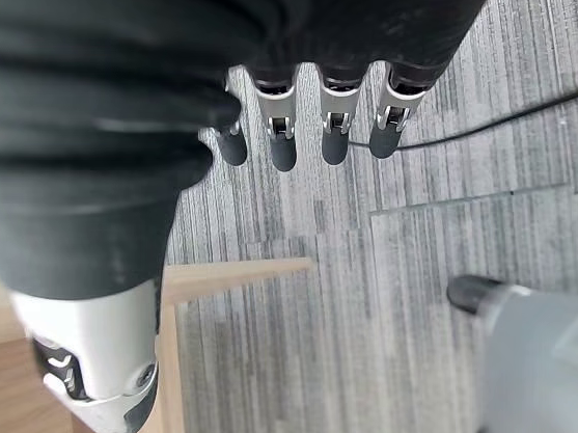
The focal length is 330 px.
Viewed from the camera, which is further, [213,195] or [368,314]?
[213,195]

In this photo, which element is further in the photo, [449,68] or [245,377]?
[245,377]

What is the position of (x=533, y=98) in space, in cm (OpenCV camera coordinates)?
(38.8, -18.7, 54.7)

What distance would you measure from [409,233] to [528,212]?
17.7cm

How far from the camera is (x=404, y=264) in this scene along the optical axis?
0.600 metres

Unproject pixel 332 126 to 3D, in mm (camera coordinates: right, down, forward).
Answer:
(23, -47, 175)

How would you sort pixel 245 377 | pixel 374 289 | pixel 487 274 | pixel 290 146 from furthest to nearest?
1. pixel 245 377
2. pixel 374 289
3. pixel 487 274
4. pixel 290 146

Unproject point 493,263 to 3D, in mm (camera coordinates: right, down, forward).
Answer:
(334, 77, 547)

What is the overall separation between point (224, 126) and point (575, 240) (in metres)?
0.626

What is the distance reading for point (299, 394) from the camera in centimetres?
66.5

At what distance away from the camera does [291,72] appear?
0.099 metres

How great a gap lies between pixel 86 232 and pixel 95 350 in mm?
26

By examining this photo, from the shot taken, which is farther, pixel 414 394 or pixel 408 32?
pixel 414 394

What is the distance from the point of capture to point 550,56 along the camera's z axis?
0.543 m

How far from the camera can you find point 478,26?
584 mm

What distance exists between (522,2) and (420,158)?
0.287 metres

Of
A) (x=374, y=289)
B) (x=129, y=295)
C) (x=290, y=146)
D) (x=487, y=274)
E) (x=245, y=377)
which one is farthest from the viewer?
(x=245, y=377)

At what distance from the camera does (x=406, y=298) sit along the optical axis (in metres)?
0.595

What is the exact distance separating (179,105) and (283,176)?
65.6cm

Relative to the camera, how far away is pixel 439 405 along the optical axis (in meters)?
0.560

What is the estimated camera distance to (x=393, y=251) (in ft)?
1.997

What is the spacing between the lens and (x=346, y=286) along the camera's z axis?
0.640 metres
